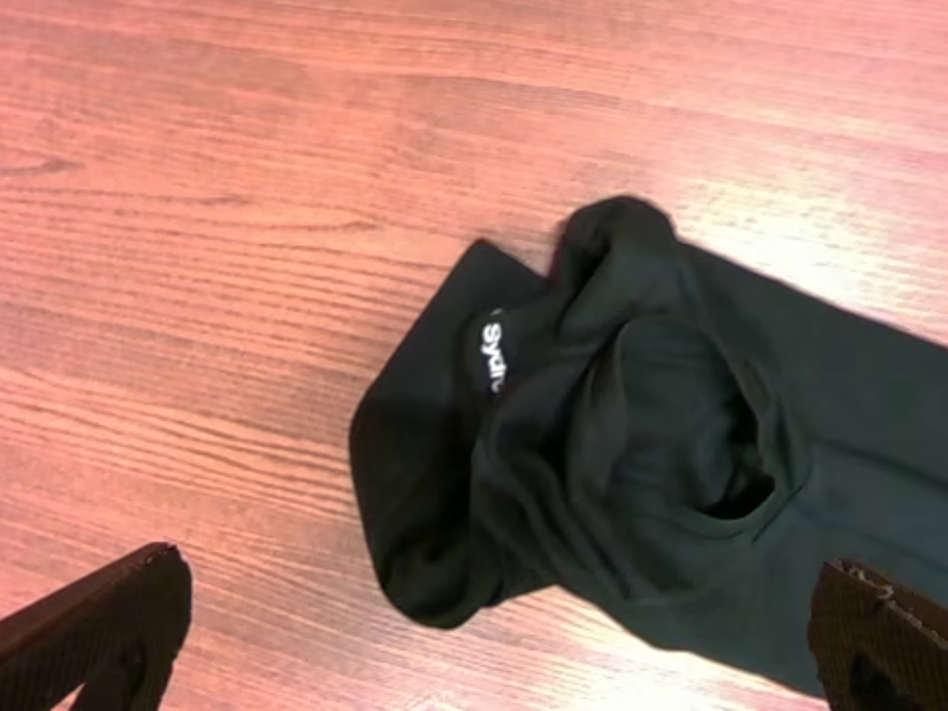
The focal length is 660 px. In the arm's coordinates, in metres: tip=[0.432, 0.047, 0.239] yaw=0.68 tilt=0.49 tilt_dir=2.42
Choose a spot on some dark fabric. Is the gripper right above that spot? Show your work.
Dark fabric: pixel (723, 438)
Where the gripper would land: (540, 441)
Gap right in the image ≈ 0.087 m
Gap up in the image ≈ -0.001 m
Image right, in the arm's axes = (cos(yaw), sin(yaw)) = (cos(0.68), sin(0.68)) = (0.778, 0.629)
Image up, in the arm's axes = (-sin(yaw), cos(yaw)) = (-0.629, 0.778)
Move = gap right × image right + gap up × image up = 0.087 × (0.778, 0.629) + (-0.001) × (-0.629, 0.778) = (0.068, 0.054) m
New position = tip + move = (0.432, 0.047) + (0.068, 0.054) = (0.500, 0.101) m
Length of the move = √(0.068² + 0.054²) = 0.087 m
Lined up (within 0.02 m)? 0.087 ≥ 0.02, so no
